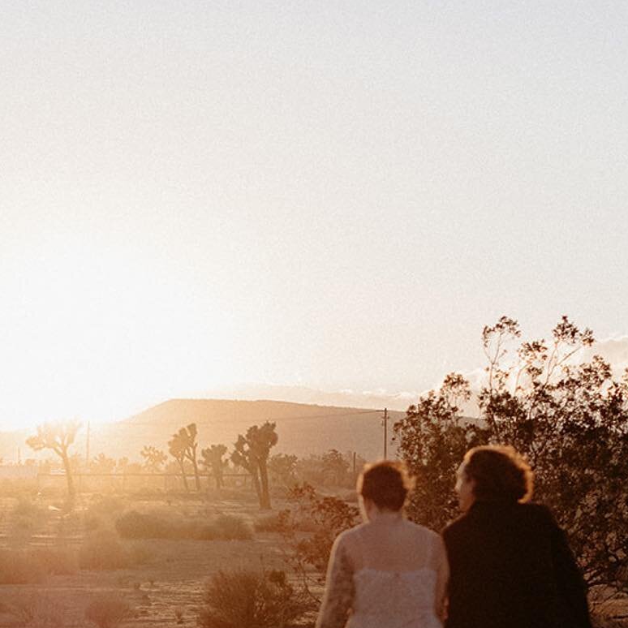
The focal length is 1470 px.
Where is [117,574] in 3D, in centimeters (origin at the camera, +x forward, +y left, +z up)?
(3290, 442, -585)

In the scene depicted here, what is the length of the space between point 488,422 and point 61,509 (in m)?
56.9

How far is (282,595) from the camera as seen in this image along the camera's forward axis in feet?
66.8

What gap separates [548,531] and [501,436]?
31.8ft

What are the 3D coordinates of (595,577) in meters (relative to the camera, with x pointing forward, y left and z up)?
(17.53, -3.37, -3.16)

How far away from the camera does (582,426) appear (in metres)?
17.3

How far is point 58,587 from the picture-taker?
95.6ft

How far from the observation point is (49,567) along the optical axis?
32.9 m

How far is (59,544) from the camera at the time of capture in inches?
1710

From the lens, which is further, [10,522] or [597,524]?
[10,522]

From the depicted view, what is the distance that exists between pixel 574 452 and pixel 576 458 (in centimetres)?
8

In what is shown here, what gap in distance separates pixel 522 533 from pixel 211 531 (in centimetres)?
4090

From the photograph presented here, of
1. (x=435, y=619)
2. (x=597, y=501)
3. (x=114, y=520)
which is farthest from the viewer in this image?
(x=114, y=520)

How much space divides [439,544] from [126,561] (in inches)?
1147

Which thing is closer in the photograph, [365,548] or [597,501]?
[365,548]

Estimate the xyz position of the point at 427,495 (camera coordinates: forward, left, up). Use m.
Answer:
(17.32, -1.35, -2.15)

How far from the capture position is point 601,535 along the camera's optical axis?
17.5m

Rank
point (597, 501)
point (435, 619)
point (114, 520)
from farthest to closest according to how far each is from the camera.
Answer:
point (114, 520) → point (597, 501) → point (435, 619)

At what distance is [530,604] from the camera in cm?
752

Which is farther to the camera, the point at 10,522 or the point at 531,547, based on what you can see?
the point at 10,522

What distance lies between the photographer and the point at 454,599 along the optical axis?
763cm

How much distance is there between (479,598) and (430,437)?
10.2m

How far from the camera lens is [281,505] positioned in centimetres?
7897
